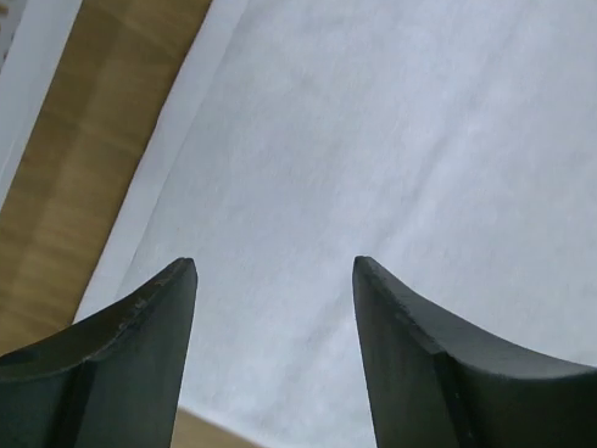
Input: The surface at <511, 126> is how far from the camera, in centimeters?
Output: 27 cm
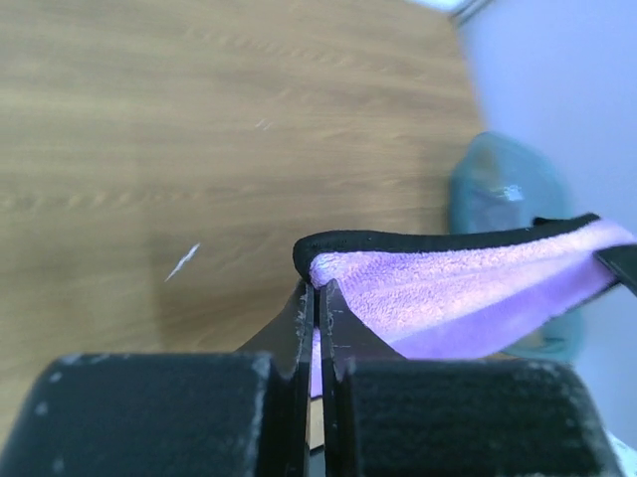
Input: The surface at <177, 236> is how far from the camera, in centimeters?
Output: 41 cm
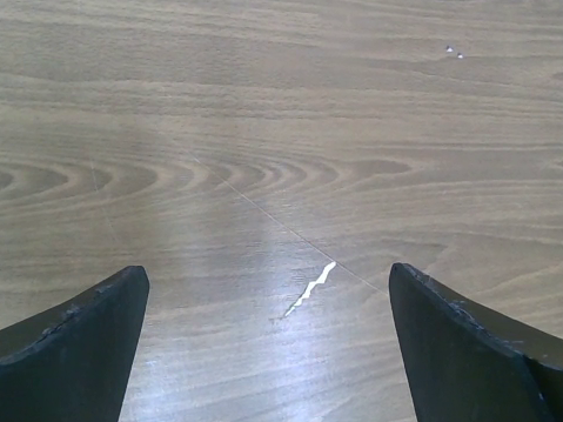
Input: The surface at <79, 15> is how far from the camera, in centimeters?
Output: 26 cm
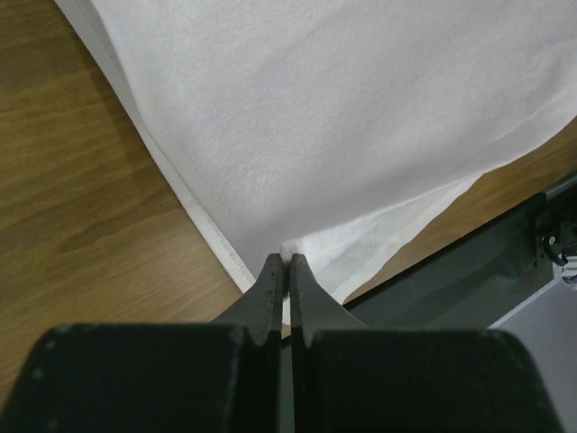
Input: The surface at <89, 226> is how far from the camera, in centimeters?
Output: 20 cm
